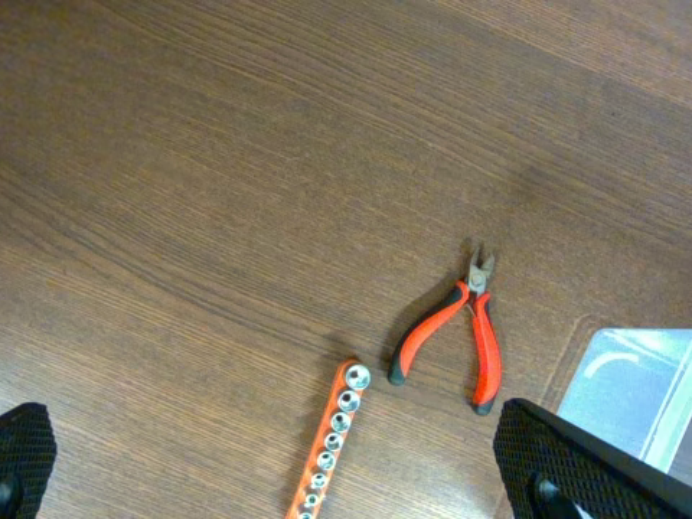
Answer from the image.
Before grasping the pliers, should you move the gripper right?
=> Yes.
Along the approach direction, how far must the gripper still advance to reach the pliers? (Unit: mm)
=> I'd say 206mm.
